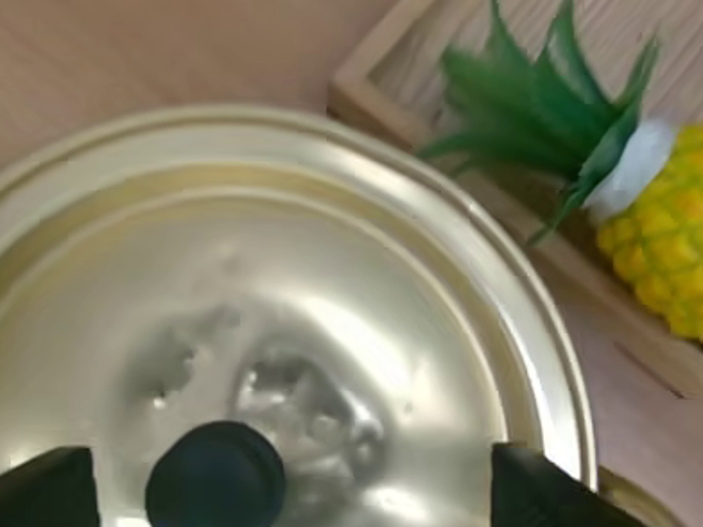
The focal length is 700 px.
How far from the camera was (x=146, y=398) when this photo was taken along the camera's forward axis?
0.157 metres

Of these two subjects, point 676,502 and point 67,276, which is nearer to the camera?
point 67,276

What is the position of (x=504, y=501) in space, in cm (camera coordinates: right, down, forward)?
(2.5, 3.8, 10.9)

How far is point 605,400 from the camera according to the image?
0.237 m

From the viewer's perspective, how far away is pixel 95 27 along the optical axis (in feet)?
0.807

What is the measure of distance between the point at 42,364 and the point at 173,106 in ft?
0.374

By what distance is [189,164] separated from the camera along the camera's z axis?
6.50 inches

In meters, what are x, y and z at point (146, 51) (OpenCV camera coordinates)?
(-0.071, -0.073, 0.246)

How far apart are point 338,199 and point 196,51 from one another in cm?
10.9

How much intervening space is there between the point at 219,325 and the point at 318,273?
26 mm

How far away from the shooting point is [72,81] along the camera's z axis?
0.797 ft

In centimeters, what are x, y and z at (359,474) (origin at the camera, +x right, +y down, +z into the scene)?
(0.2, 4.8, 15.7)

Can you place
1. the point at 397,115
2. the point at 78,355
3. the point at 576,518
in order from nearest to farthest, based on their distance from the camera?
the point at 576,518 < the point at 78,355 < the point at 397,115

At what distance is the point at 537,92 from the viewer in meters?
0.186

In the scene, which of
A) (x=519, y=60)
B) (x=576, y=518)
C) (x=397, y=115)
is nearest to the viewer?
(x=576, y=518)

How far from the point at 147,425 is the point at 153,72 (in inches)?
5.40

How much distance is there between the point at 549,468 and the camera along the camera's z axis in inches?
4.00

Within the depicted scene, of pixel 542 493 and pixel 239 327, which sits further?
pixel 239 327

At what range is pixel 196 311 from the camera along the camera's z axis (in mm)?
162

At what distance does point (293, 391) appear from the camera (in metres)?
0.158

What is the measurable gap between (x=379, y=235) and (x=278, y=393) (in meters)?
0.044

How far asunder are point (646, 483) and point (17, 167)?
21.6 cm

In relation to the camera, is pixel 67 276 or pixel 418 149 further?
pixel 418 149
